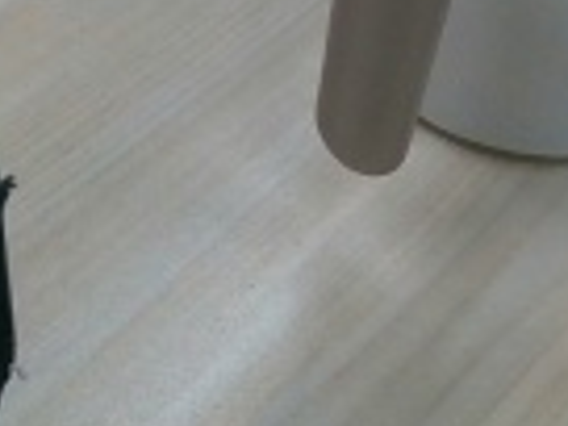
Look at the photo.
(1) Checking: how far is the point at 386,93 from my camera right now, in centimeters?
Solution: about 13.7cm
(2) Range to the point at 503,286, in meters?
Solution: about 0.165m
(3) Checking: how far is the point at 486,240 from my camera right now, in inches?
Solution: about 6.7in
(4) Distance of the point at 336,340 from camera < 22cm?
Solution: yes
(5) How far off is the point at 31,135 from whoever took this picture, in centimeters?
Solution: about 17.8cm
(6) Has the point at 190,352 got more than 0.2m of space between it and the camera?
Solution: no
